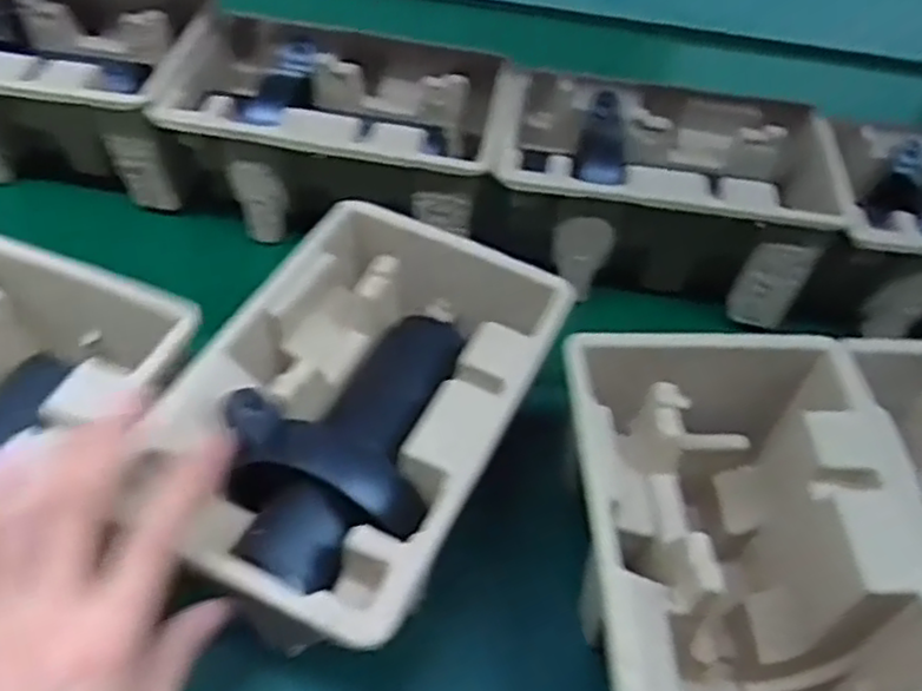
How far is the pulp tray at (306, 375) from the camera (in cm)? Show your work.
Opposite edges: (482, 244), (275, 648)
Real size ≈ 22.7 cm
Apparent size = √((482 − 275)² + (648 − 244)²) = 454 px
Focal length ≈ 820 px
Depth = focal length × real size ÷ apparent size = 820 × 22.7 ÷ 454 = 41.0 cm
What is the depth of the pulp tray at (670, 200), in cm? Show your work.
Opposite edges: (498, 162), (846, 225)
Real size ≈ 25.0 cm
Apparent size = √((846 − 498)² + (225 − 162)²) = 354 px
Depth = focal length × real size ÷ apparent size = 820 × 25.0 ÷ 354 = 57.9 cm
